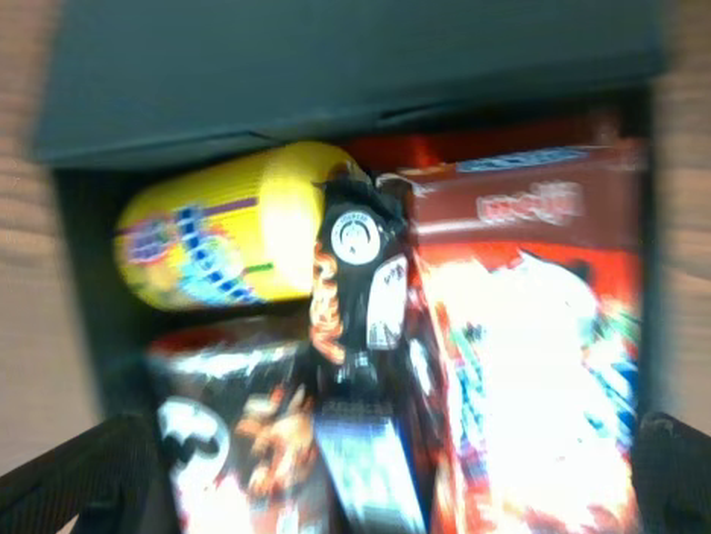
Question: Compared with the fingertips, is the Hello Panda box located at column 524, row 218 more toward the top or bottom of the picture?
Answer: Top.

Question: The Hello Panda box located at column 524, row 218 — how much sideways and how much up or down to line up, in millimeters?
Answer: Right: 34 mm / up: 31 mm.

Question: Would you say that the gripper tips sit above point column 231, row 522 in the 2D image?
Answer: Yes.

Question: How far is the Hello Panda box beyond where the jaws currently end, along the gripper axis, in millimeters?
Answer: 49 mm.

